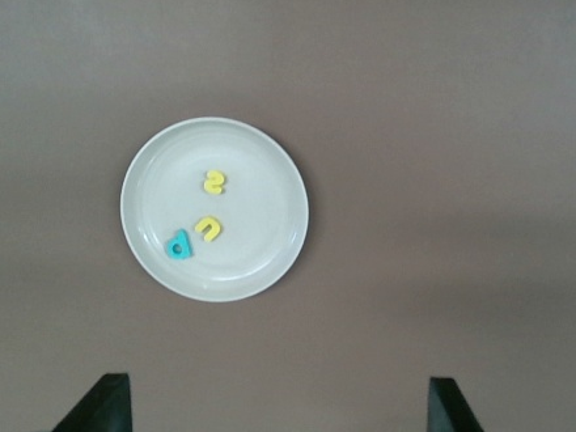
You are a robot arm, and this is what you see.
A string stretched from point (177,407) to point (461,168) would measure 43.6 centimetres.
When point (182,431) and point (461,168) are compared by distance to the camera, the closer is point (461,168).
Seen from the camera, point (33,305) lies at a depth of 60.4 centimetres.
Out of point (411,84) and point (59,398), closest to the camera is point (411,84).
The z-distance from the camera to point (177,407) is 62.2 centimetres.
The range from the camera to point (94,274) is 59.1 centimetres.
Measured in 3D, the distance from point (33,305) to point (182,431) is 23.1 centimetres.
